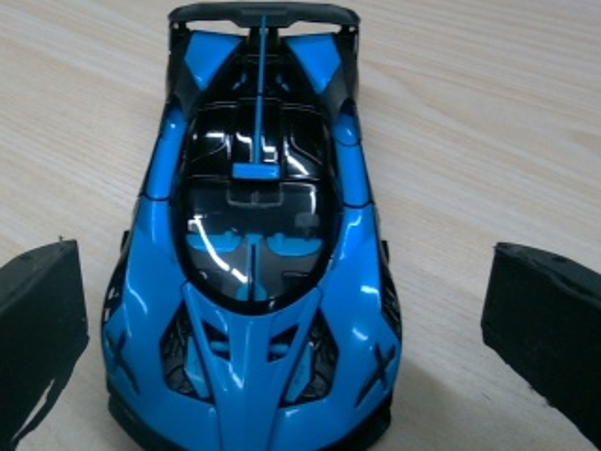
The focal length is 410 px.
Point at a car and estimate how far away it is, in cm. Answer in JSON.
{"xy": [252, 312], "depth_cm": 9.2}
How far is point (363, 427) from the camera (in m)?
0.084
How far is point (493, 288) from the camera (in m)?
0.081
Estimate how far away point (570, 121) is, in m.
0.163
